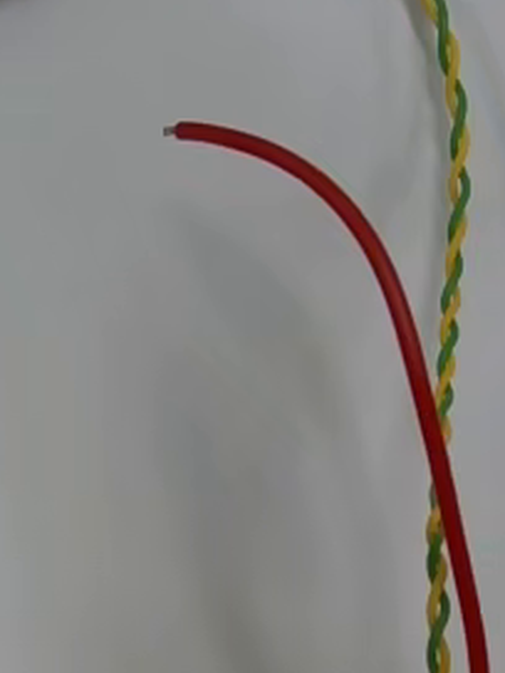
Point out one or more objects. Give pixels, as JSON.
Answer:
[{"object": "cables", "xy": [439, 649]}]

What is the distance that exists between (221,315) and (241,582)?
0.133 feet

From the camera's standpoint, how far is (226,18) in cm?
13.1

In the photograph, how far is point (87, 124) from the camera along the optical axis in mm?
135

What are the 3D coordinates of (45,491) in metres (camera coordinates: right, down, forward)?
(-0.031, 0.023, 0.145)

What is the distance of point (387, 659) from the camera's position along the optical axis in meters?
0.14

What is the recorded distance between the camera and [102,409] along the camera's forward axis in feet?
0.47

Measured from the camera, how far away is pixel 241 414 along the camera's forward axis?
140mm

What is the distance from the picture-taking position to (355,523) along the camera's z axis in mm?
142

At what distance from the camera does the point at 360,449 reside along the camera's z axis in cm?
14.0

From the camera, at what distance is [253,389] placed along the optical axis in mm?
139

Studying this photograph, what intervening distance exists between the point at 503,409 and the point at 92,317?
0.194 feet

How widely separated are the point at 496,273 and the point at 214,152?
41 millimetres

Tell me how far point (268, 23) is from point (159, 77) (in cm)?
1.5

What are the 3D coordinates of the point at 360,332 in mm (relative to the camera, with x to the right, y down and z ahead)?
(15, 0, 137)
